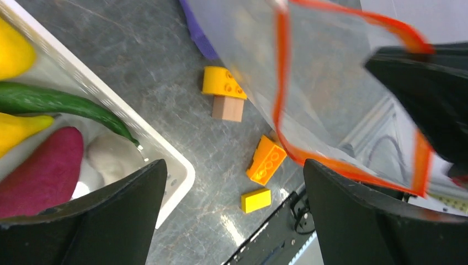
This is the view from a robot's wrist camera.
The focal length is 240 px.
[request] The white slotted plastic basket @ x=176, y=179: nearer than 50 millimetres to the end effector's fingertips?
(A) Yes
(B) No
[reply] (B) No
